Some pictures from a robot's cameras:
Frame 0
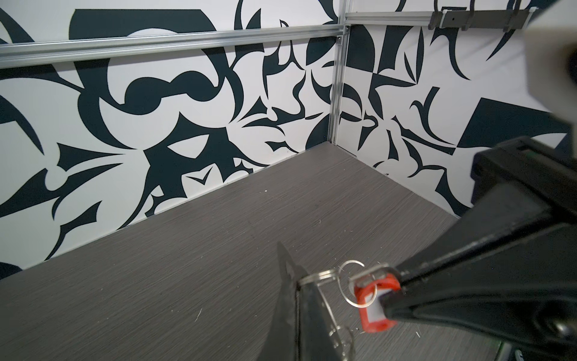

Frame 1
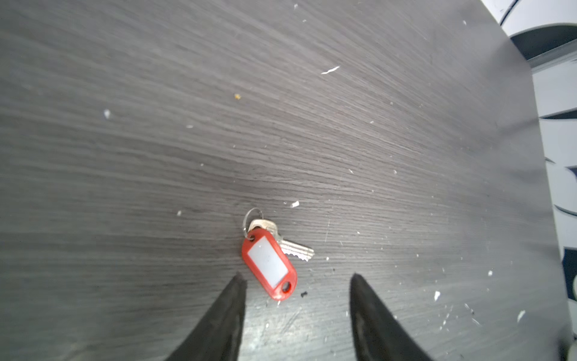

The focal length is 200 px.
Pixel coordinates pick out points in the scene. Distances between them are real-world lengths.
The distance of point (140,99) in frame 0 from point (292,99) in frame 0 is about 468 mm.
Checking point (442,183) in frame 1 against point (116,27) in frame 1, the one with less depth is point (116,27) in frame 1.
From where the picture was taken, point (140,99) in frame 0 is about 497 mm away.
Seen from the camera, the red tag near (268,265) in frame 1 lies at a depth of 124 mm.
